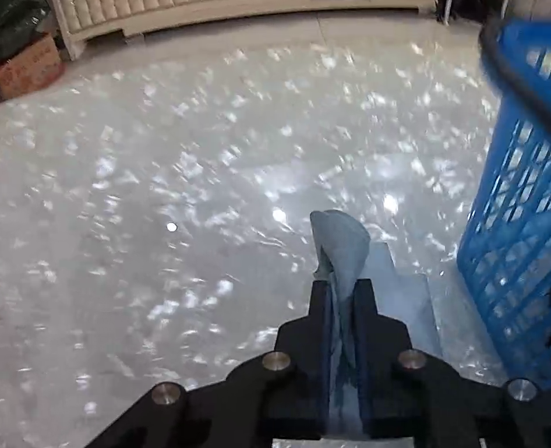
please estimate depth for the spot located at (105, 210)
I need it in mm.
275 millimetres
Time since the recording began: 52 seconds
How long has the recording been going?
The recording has been going for 52 seconds.
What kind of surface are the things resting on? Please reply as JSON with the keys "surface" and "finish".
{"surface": "light grey speckled floor", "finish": "shiny"}
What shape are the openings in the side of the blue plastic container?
Small diamond-like holes
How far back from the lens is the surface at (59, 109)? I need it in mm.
377 millimetres
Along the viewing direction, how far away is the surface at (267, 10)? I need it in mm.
1318 millimetres
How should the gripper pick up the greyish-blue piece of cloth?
Pinch the raised fold of the cloth gently between the fingers and lift it straight up.
